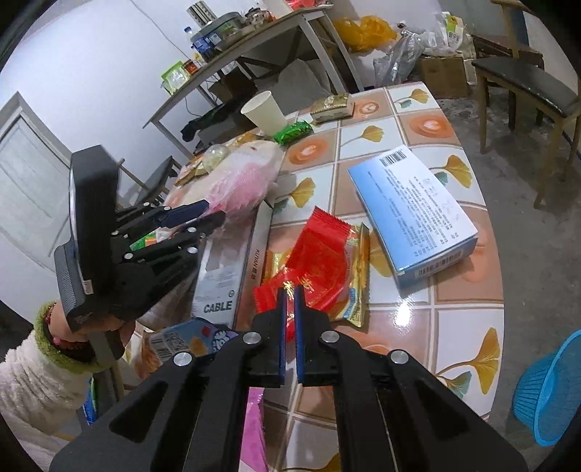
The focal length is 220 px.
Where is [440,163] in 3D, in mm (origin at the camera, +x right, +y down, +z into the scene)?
(174, -88, 202)

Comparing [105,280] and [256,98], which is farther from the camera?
[256,98]

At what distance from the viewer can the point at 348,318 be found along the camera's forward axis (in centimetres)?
15.7

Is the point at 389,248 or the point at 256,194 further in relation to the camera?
the point at 256,194

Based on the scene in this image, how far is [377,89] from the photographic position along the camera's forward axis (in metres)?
0.349

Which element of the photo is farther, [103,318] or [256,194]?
[256,194]

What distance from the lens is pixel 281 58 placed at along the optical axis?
4.564ft

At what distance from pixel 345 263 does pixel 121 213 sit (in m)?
0.215

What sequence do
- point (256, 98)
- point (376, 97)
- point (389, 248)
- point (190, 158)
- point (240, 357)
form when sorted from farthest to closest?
point (190, 158), point (256, 98), point (376, 97), point (389, 248), point (240, 357)

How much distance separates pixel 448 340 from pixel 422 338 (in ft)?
0.071

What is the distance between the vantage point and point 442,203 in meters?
0.143

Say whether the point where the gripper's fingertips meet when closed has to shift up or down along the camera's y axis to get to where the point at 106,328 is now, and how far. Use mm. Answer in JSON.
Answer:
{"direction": "down", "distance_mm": 30}

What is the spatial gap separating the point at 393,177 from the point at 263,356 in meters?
0.183

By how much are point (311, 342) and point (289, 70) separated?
1.561m

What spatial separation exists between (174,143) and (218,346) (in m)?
1.516

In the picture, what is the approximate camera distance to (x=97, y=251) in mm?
95

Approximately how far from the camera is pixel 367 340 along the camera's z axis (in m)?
0.152

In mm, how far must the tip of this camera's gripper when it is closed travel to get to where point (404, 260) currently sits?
83

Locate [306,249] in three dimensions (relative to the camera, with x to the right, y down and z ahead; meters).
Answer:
(0.015, 0.008, 0.186)

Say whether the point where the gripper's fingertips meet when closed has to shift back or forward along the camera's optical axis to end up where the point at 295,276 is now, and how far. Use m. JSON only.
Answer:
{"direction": "forward", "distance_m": 0.055}

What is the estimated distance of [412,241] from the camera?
0.143m

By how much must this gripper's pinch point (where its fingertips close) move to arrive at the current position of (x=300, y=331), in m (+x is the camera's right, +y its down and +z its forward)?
(0.004, 0.000, -0.045)

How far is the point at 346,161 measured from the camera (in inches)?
11.04

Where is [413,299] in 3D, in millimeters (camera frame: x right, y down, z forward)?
(97, 46, 151)

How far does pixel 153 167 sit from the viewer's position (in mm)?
1557

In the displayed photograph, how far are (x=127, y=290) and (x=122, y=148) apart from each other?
6.208ft

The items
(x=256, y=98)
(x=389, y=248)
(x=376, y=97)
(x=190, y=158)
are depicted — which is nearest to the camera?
(x=389, y=248)
